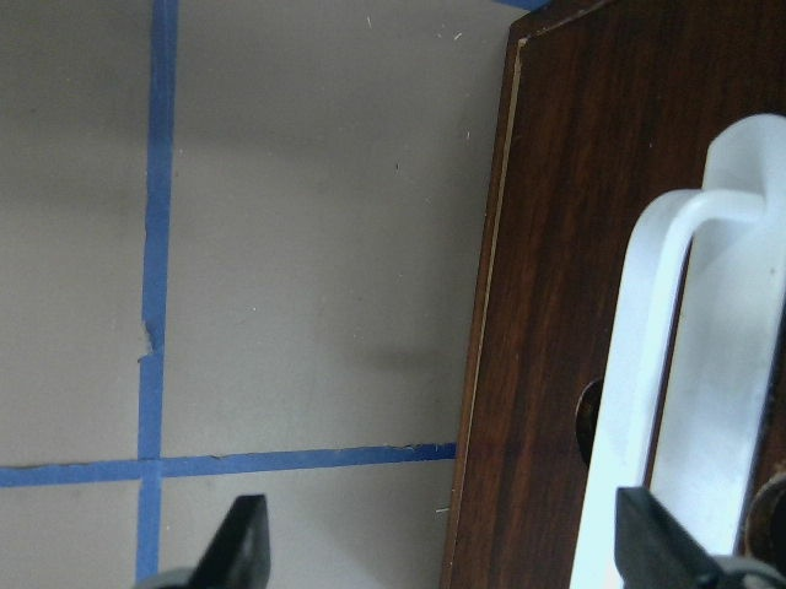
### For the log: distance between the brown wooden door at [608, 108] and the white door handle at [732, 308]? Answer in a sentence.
It's about 4.0 in.

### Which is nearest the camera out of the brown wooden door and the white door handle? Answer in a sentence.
I'd say the white door handle.

